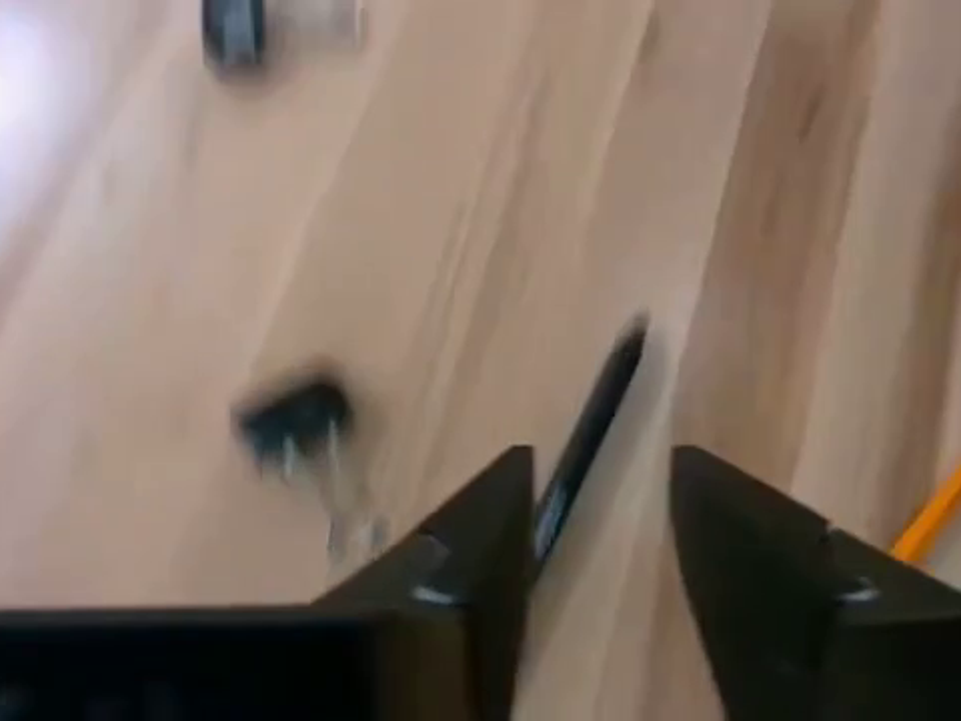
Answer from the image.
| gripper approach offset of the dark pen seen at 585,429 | 89 mm |
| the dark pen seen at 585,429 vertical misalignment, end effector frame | down 33 mm |
